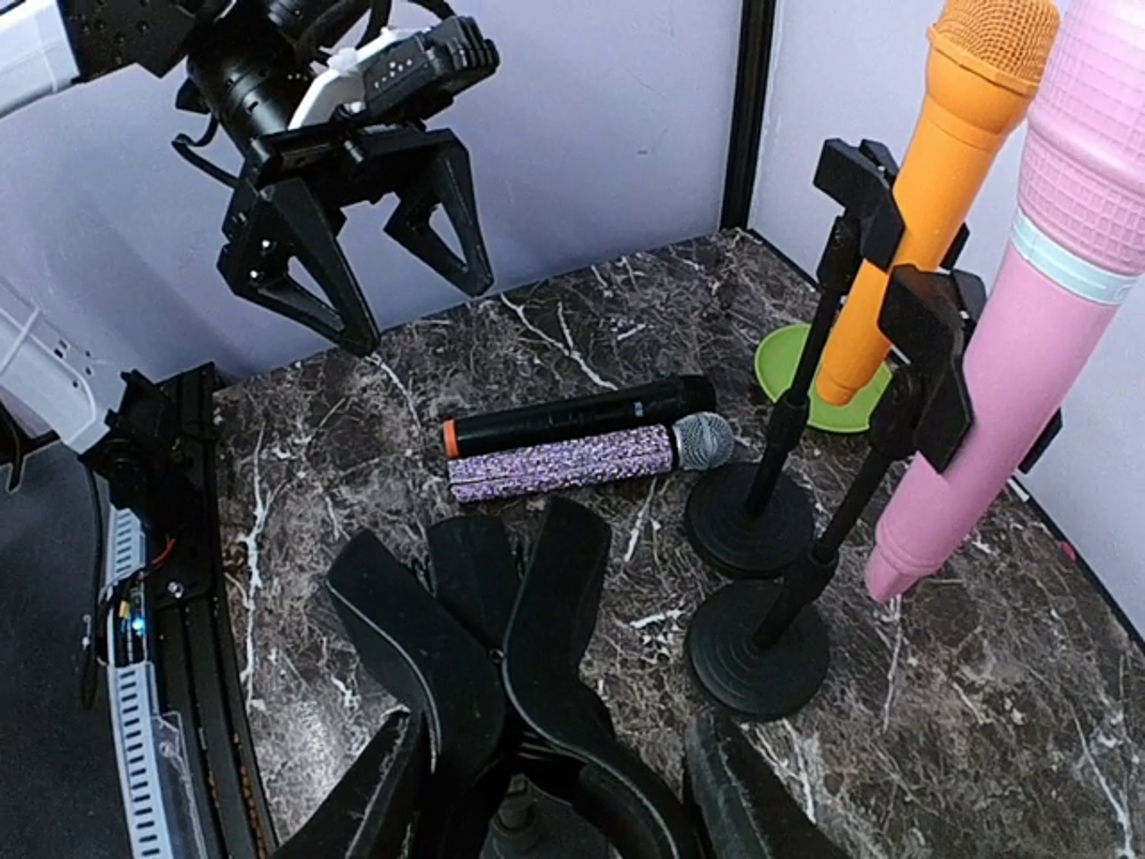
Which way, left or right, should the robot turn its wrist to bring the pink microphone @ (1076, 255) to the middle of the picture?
right
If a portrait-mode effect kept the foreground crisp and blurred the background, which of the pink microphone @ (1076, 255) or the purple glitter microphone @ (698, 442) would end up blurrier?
the purple glitter microphone
